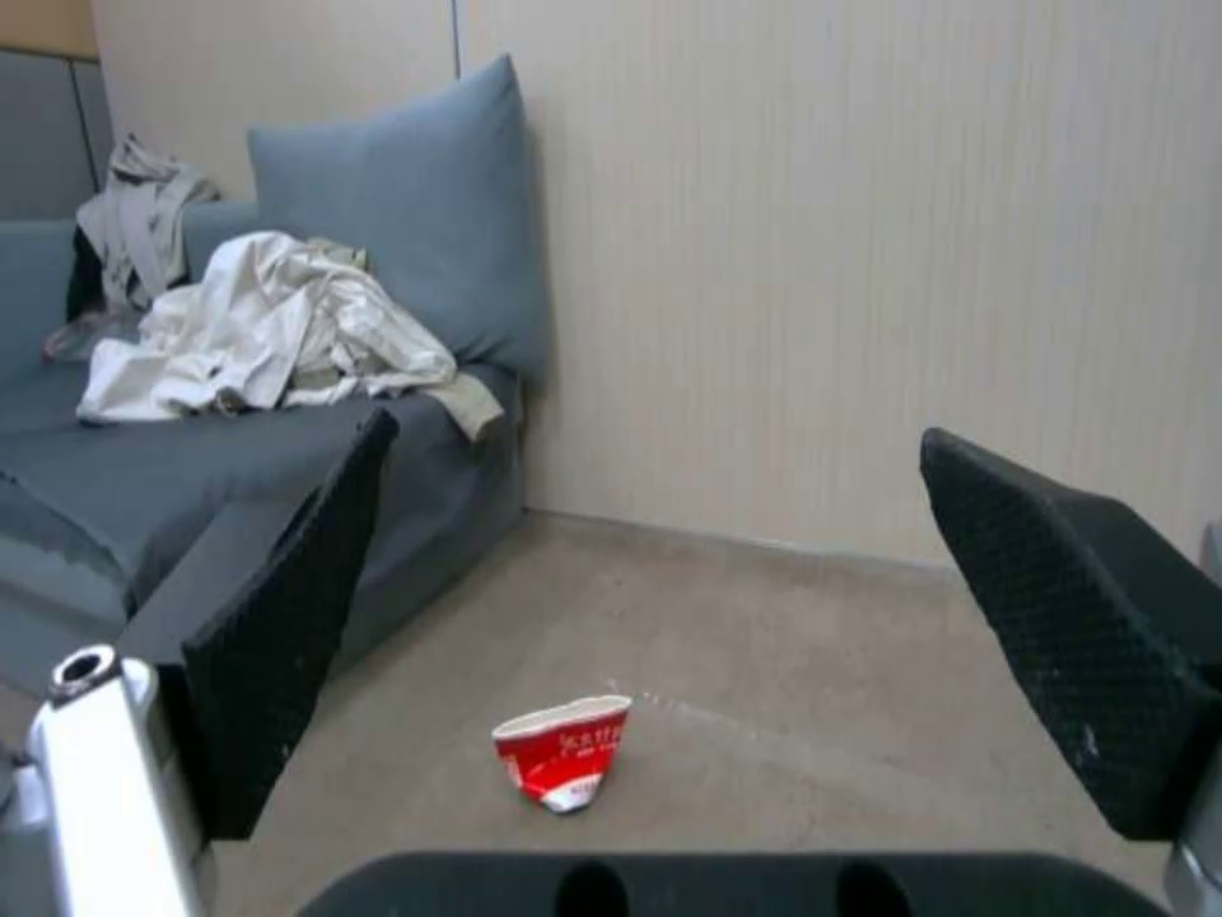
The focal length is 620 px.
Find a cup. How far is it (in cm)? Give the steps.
Location: (564, 752)
Endpoints: (509, 774), (621, 742)
Apparent size = √((621 - 509)² + (774 - 742)²) = 116 px
Physical size ≈ 13.0 cm
Distance from the camera = focal length × physical size / apparent size = 620 × 13.0 / 116 = 69.5 cm
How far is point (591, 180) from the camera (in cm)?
116.6
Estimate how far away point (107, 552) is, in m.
0.66
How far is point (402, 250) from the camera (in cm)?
116.6
